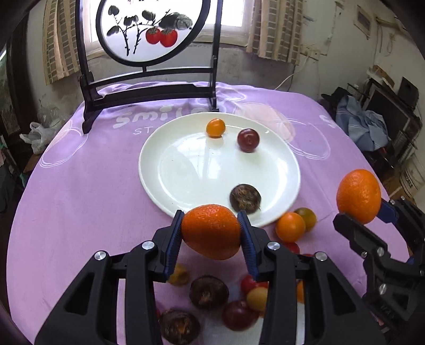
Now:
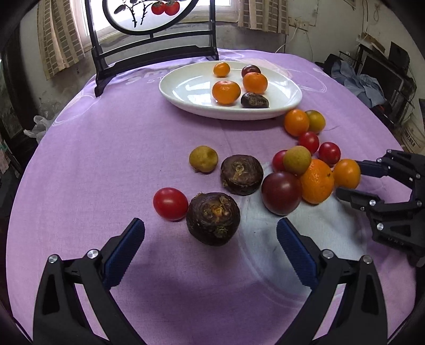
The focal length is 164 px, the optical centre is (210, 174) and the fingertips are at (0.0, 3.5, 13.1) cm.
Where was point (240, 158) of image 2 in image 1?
[209, 284]
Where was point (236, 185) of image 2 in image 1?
[200, 305]
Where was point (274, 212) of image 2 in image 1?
[231, 328]
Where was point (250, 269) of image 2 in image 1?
out of view
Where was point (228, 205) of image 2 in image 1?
[189, 325]
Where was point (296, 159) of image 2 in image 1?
[256, 304]
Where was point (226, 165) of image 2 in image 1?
[195, 289]
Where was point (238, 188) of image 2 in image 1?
[202, 306]
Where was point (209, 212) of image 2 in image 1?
[174, 330]
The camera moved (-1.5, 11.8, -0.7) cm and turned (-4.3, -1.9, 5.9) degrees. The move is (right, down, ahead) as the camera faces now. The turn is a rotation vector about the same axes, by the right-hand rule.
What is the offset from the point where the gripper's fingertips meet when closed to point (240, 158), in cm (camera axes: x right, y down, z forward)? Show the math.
Same point in image 1: (209, 284)
Lens distortion: too large to triangulate
Estimated depth ≈ 15.7 cm
Right of the camera = (x - centre x) × depth / focal length = (240 - 210) × 15.7 / 164 = 2.9 cm
Down from the camera = (y - centre y) × depth / focal length = (158 - 174) × 15.7 / 164 = -1.5 cm
Offset = (right, down, depth) - fingertips = (2.9, -1.5, 15.7) - (0.0, 3.5, 13.1) = (2.9, -5.0, 2.6) cm
Between the fingers? no
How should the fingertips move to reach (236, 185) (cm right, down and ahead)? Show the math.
Same point in image 1: (200, 305)
Lens distortion: too large to triangulate
Estimated depth ≈ 14.5 cm
Right of the camera = (x - centre x) × depth / focal length = (236 - 210) × 14.5 / 164 = 2.3 cm
Down from the camera = (y - centre y) × depth / focal length = (185 - 174) × 14.5 / 164 = 1.0 cm
Offset = (right, down, depth) - fingertips = (2.3, 1.0, 14.5) - (0.0, 3.5, 13.1) = (2.3, -2.5, 1.4) cm
Between the fingers? no
